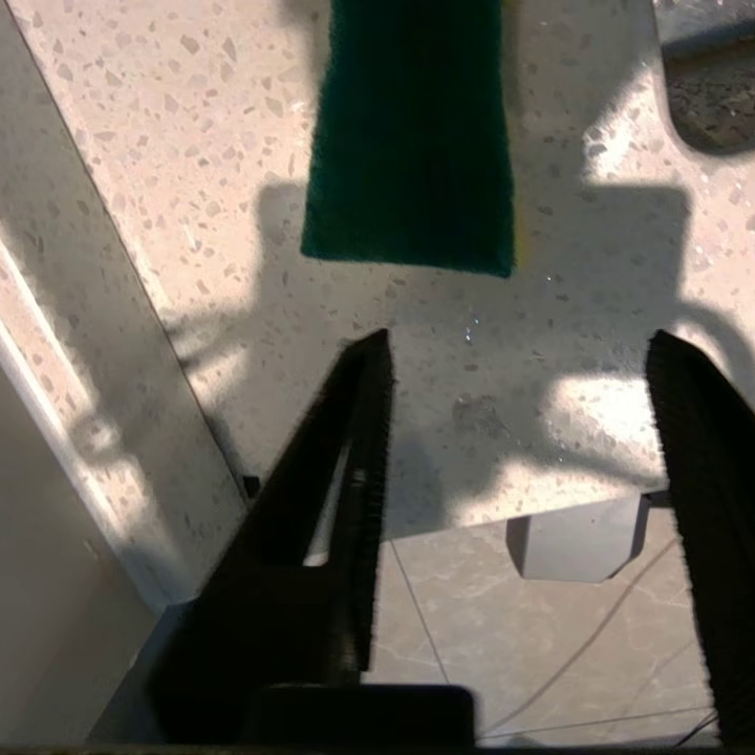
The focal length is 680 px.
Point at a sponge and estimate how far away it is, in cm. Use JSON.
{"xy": [408, 206], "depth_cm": 17.3}
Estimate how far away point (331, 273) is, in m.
0.20
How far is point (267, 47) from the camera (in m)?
0.18
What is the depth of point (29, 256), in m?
0.16
